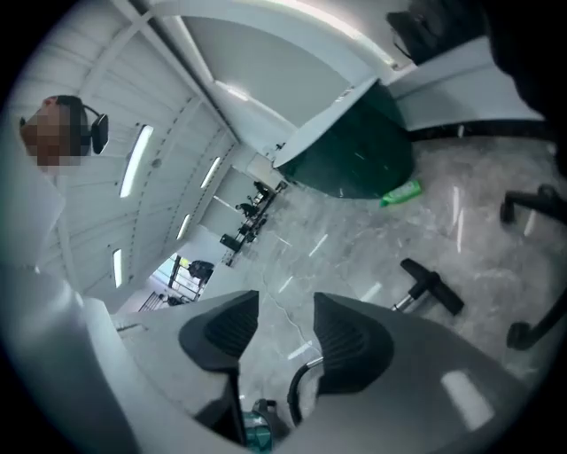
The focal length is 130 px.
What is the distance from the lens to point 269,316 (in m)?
0.996

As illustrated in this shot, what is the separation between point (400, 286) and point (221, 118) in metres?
4.663

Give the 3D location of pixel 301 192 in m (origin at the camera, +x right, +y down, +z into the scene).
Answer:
(0.320, -0.624, 2.374)

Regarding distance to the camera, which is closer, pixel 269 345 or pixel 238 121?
pixel 269 345

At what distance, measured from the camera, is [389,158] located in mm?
480

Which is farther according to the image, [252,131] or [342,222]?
[252,131]

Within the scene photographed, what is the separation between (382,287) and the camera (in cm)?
44.0

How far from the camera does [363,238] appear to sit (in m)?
0.670

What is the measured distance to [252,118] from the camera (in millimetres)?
2310

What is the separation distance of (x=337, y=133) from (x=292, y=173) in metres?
0.668

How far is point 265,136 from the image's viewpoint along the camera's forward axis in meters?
2.933

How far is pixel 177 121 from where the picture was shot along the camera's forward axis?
1.833 meters

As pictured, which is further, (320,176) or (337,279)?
(320,176)

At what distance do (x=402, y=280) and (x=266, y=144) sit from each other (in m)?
4.144

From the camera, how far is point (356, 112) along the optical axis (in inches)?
14.58

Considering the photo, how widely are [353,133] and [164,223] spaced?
5364mm

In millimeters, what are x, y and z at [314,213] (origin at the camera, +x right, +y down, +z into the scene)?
(330, -148, 1400)

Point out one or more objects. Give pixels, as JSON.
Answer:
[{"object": "hose", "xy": [293, 390]}, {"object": "nozzle", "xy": [431, 286]}]
